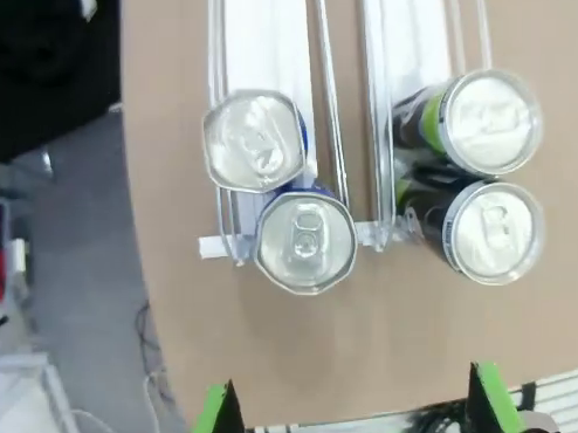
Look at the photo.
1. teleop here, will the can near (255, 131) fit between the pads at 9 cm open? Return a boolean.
true
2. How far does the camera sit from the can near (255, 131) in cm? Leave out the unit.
18.5
